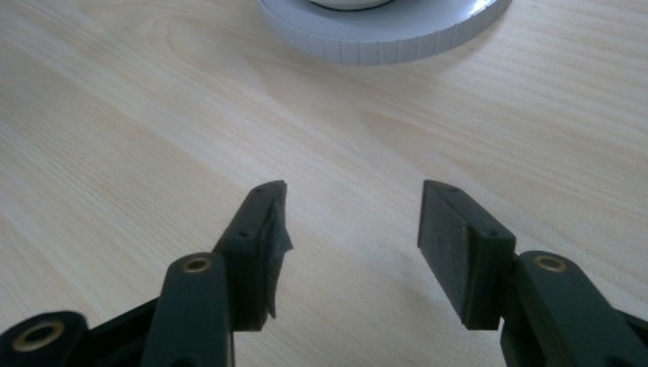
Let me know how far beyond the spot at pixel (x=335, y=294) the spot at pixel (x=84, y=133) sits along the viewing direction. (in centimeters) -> 6.0 centimetres
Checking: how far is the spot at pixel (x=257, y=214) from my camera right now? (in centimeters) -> 8.0 centimetres
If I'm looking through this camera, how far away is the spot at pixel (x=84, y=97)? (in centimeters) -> 20.8 centimetres
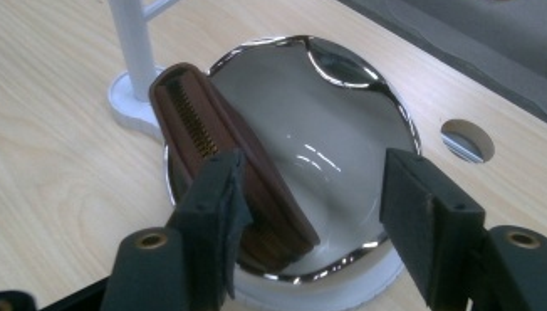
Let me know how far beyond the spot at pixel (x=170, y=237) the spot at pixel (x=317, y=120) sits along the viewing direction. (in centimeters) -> 14.1 centimetres
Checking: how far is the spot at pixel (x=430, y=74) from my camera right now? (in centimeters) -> 37.1 centimetres
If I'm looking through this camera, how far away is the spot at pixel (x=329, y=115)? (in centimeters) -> 20.2 centimetres
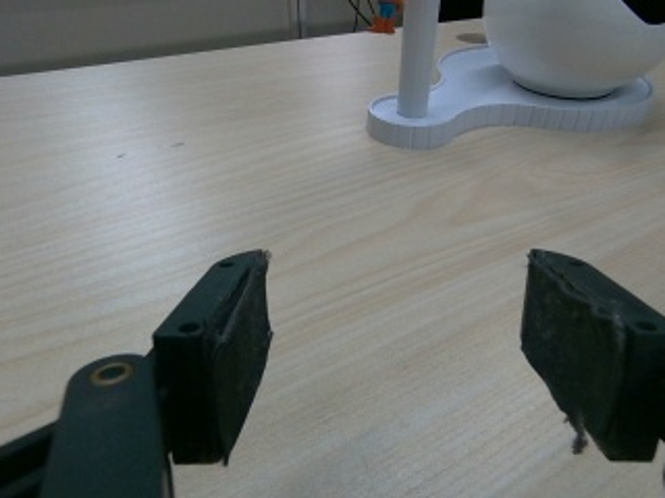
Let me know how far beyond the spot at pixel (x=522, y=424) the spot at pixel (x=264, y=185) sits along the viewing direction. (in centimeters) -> 11.3 centimetres
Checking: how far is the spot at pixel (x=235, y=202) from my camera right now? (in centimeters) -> 23.3 centimetres
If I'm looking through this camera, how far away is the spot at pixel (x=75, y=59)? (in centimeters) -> 140.6 centimetres
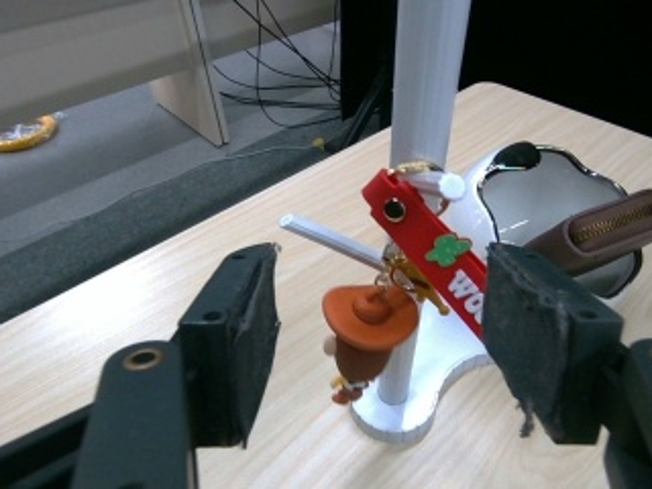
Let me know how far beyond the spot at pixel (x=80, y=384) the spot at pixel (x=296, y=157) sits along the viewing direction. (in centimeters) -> 139.9 centimetres
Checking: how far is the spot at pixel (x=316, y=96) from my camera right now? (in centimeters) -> 205.9 centimetres
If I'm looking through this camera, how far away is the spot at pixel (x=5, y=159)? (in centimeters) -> 180.6 centimetres
